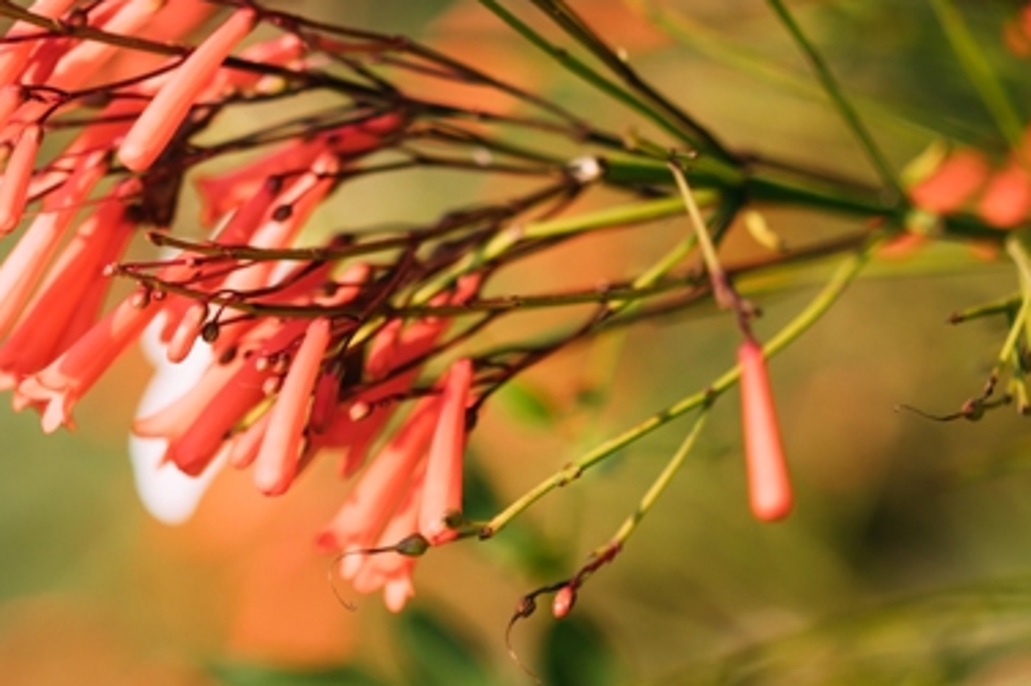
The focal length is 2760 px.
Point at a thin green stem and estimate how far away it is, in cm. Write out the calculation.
Location: (687, 400)
Opposite edges: (479, 537), (873, 252)
Span in the image = √((873 - 479)² + (537 - 252)²) = 486 px
Real span ≈ 5.7 cm
Distance from the camera = focal length · real span / span in the image = 2760 · 5.7 / 486 = 32.4 cm
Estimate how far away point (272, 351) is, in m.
0.312
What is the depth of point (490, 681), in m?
0.438
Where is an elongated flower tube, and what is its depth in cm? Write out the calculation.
Location: (761, 438)
Opposite edges: (750, 340), (772, 520)
Span in the image = √((772 - 750)² + (520 - 340)²) = 181 px
Real span ≈ 2.0 cm
Distance from the camera = focal length · real span / span in the image = 2760 · 2.0 / 181 = 30.5 cm
